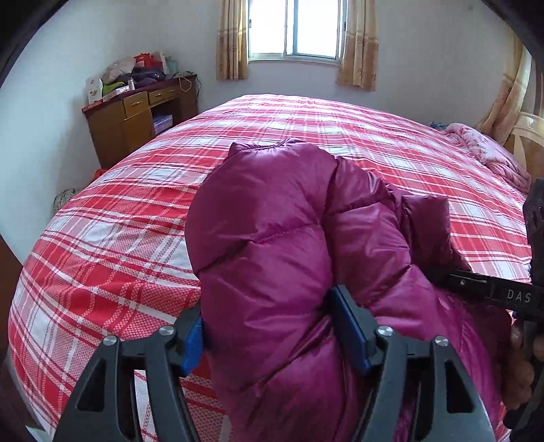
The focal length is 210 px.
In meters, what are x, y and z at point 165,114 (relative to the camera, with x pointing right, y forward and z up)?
(-1.162, 1.720, 1.259)

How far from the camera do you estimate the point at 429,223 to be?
0.159 meters

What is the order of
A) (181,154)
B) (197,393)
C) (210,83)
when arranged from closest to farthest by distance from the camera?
(197,393)
(181,154)
(210,83)

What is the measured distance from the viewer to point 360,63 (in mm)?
1351

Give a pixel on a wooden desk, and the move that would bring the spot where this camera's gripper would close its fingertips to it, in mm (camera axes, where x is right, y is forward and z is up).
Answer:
(136, 116), offset (-1101, 1061, 972)

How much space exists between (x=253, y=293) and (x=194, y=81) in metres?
2.556

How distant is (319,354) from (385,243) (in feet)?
0.260

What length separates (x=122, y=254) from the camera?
0.212 m

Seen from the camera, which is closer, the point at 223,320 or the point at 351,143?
the point at 223,320

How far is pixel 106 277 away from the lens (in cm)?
18.5

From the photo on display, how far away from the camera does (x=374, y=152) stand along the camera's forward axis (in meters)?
0.483

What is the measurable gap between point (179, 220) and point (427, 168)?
0.606 metres

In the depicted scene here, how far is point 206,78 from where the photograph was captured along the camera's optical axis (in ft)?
5.824

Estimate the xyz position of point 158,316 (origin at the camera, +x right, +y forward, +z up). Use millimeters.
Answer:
(-109, 163, -76)

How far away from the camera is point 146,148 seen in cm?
47.9

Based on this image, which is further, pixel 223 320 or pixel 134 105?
pixel 134 105

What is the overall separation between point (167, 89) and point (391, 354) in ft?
7.356

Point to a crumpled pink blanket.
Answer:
(490, 153)

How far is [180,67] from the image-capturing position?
166.5cm
